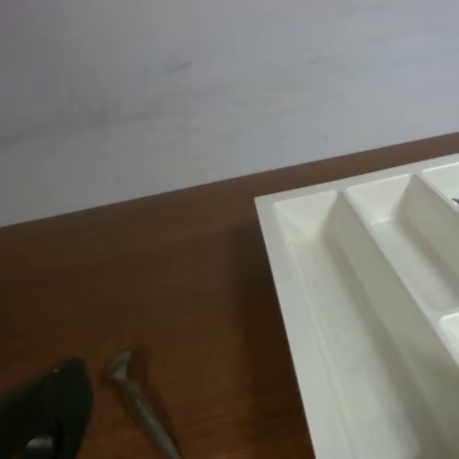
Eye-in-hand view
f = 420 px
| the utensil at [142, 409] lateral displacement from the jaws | left 0.103 meters |
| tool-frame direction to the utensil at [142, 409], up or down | down |
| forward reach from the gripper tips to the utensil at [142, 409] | 0.134 meters |
